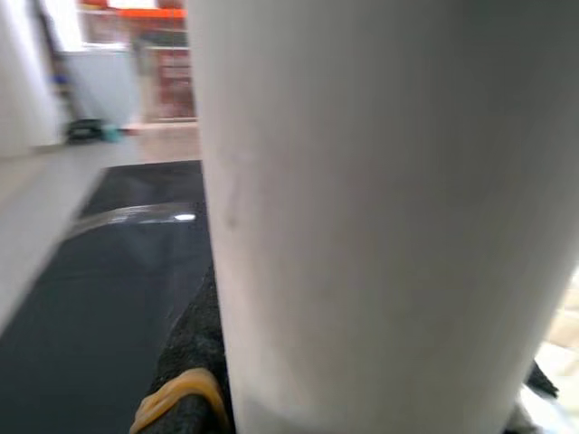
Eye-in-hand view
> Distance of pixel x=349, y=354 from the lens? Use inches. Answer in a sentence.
The estimated depth of pixel x=349, y=354 from the camera is 2.0 inches.
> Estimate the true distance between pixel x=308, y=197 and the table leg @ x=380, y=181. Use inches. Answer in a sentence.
The distance from pixel x=308, y=197 to the table leg @ x=380, y=181 is 0.3 inches.
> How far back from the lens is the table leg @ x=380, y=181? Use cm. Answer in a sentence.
The distance from the camera to the table leg @ x=380, y=181 is 4.1 centimetres.
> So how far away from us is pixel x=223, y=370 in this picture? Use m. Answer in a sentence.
The camera is separated from pixel x=223, y=370 by 0.065 metres.
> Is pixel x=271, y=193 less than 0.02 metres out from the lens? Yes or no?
No
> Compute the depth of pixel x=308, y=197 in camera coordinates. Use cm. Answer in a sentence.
Pixel x=308, y=197 appears at a camera distance of 4.5 centimetres.
